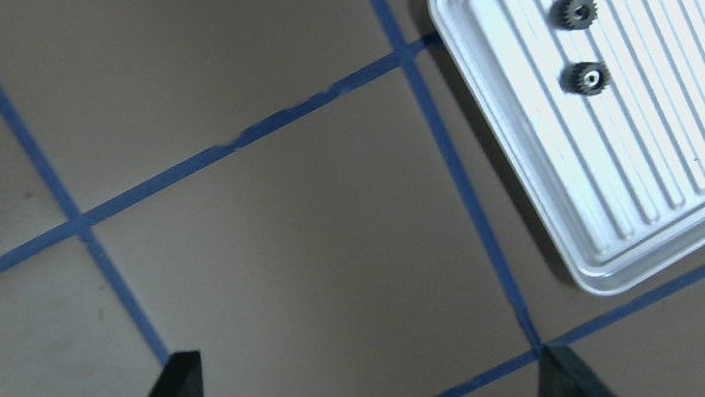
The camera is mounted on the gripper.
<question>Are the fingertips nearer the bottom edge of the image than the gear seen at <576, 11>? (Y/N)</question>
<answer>Y</answer>
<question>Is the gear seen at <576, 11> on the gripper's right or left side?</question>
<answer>right</answer>
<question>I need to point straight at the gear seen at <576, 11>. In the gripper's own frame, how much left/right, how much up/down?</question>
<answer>right: 14.6 centimetres; up: 13.5 centimetres</answer>
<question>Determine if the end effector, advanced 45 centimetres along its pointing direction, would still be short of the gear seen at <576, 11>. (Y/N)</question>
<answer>N</answer>
